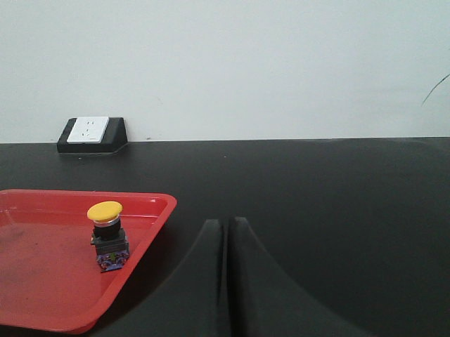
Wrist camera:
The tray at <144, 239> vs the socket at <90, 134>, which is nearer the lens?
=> tray
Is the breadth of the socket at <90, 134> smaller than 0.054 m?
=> No.
